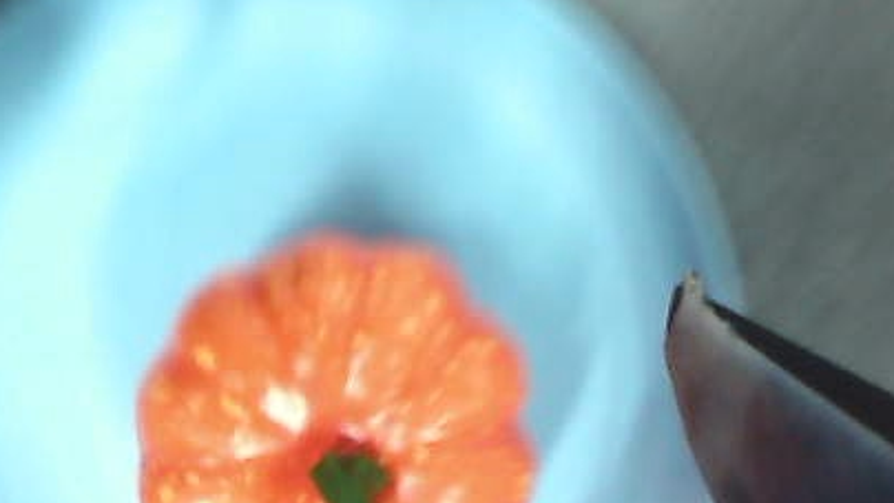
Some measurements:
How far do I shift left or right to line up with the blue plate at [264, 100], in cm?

Around 1.5 centimetres to the left.

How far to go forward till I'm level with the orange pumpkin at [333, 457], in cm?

About 3.2 centimetres along the axis.

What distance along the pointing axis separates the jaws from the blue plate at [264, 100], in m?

0.123 metres forward.

